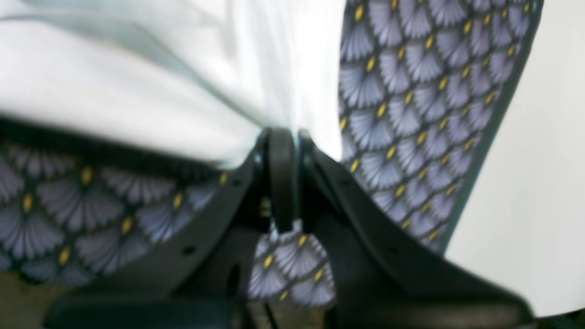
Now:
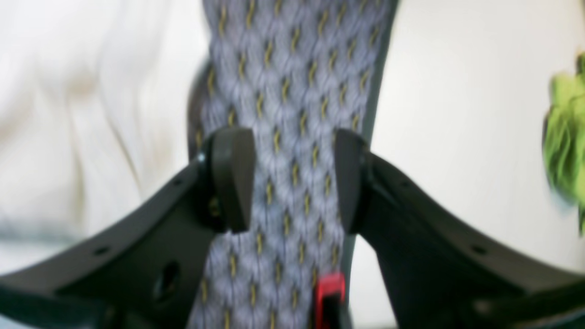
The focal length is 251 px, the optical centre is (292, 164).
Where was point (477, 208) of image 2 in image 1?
[572, 212]
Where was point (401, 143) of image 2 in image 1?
[527, 118]
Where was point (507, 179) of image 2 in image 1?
out of view
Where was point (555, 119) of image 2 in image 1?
out of view
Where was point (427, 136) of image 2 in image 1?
[553, 116]
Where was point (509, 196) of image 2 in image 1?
out of view
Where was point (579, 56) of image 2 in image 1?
out of view
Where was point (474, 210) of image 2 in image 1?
[569, 213]
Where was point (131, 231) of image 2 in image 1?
on the gripper
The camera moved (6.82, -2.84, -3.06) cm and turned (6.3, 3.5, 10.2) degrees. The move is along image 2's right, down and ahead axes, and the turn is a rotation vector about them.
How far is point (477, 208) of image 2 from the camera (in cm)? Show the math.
Same point in image 1: (572, 212)
Lens distortion: too large to triangulate
Depth ≈ 32.8 cm
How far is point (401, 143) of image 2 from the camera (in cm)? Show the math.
Same point in image 1: (527, 118)
Lens distortion: small
With the camera's turn undone = (527, 118) rotated by (-6.3, -3.5, -10.2) degrees = (487, 111)
Parallax in x = 487 - 401 = 86 px
Pixels from centre = 487 - 292 = 195 px
Depth = (focal length × move right - pixels from centre × move ahead) / parallax = (251 × 6.82 - 195 × (-3.06)) / 86 = (1711.82 - (-596.7)) / 86 = 2308.52 / 86 = 26.8 cm
